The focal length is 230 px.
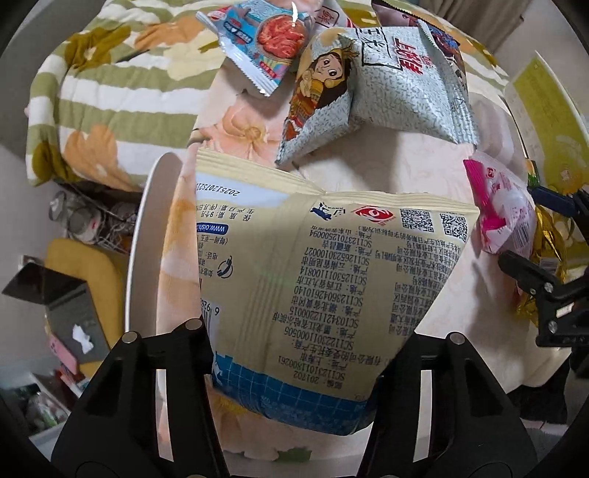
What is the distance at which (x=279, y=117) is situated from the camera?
0.526ft

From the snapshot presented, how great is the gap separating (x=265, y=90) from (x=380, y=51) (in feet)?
0.27

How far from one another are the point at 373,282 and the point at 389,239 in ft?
0.05

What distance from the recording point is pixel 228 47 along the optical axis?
0.423 ft

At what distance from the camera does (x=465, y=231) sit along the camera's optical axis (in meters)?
0.07

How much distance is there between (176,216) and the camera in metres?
0.13

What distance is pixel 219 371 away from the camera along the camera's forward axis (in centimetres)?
6.5

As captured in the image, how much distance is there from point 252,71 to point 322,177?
0.09 metres

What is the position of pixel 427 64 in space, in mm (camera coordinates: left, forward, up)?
(-74, 85, 89)

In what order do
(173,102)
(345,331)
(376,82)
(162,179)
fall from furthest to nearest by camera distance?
(173,102)
(162,179)
(376,82)
(345,331)

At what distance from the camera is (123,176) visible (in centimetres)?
42.8

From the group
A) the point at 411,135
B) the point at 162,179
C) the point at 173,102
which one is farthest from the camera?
the point at 173,102

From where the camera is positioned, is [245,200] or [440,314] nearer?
[245,200]

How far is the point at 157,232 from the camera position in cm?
11.3

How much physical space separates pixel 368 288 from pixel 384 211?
2.8 centimetres

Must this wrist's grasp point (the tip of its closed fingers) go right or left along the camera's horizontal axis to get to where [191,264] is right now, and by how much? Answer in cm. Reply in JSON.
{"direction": "left", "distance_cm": 6.5}

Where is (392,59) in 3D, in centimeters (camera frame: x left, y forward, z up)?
(-4.6, 7.9, 7.9)

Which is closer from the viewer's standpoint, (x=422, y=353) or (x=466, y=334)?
(x=422, y=353)

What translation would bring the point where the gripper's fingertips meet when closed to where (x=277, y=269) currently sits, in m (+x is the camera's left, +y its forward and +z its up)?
(0.005, -0.060, 0.021)

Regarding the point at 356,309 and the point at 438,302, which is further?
the point at 438,302

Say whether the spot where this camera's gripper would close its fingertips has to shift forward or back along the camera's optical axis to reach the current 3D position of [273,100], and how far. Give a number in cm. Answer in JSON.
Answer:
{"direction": "forward", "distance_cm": 3.2}

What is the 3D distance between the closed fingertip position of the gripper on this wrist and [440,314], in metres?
0.12

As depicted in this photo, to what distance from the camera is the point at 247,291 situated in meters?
0.07

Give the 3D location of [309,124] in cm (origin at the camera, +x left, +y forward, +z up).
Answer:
(-0.8, 11.2, 5.4)

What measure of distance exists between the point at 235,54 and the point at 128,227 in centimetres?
90.2

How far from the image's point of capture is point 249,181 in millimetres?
92

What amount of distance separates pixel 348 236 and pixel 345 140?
11.3cm
